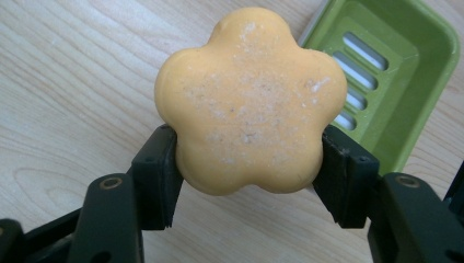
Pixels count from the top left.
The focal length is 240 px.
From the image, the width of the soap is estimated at 5.9 centimeters.
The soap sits 7.0 centimeters from the camera.
